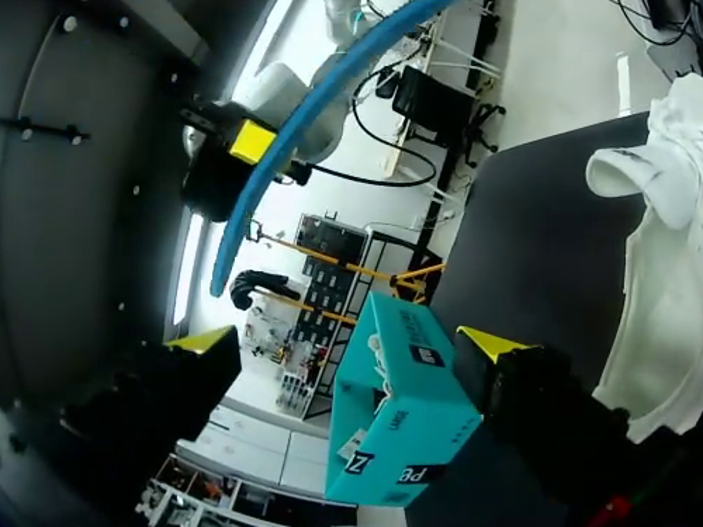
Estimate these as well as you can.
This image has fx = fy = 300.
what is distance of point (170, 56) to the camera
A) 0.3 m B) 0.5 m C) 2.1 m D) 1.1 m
C
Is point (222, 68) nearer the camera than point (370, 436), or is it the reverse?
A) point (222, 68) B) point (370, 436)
B
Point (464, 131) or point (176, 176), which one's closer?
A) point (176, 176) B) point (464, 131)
B
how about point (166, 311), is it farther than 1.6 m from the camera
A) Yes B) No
A
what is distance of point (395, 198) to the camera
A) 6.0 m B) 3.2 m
B
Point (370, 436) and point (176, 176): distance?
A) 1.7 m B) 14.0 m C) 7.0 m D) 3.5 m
D
